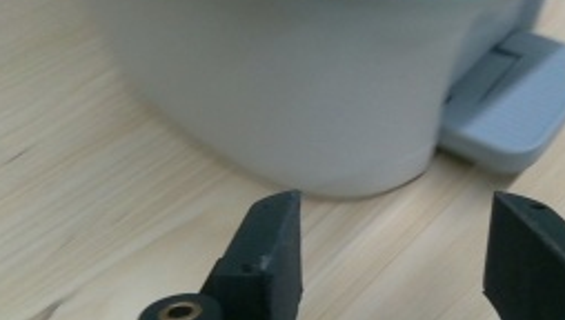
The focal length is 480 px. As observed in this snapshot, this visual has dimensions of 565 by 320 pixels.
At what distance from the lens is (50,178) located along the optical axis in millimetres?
224

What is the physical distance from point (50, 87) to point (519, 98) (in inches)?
8.84

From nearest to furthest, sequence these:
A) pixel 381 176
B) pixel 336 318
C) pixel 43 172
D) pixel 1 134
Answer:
pixel 336 318 < pixel 381 176 < pixel 43 172 < pixel 1 134

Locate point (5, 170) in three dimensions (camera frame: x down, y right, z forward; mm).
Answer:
(5, -120, 231)

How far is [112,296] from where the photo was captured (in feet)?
0.590

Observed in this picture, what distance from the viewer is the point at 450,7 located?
0.392ft

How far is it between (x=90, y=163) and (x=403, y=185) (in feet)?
0.449

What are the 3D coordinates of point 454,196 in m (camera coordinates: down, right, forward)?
(0.014, 0.068, 0.182)

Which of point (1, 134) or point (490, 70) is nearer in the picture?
point (490, 70)

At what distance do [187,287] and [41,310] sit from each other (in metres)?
0.052

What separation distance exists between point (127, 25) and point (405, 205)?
0.123m

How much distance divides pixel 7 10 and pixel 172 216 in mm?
203

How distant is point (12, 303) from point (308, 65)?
0.138 m

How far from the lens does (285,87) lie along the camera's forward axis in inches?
6.03

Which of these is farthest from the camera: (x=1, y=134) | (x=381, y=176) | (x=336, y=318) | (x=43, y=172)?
(x=1, y=134)

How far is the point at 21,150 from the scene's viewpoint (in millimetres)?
238

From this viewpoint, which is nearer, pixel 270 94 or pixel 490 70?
pixel 270 94

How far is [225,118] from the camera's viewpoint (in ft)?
0.614

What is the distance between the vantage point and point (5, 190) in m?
0.223

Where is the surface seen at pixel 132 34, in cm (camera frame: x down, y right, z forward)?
(-4.6, -5.4, 19.1)

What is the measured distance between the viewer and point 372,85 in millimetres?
144

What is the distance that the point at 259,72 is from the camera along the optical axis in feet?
0.505

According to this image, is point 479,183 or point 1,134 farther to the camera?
point 1,134
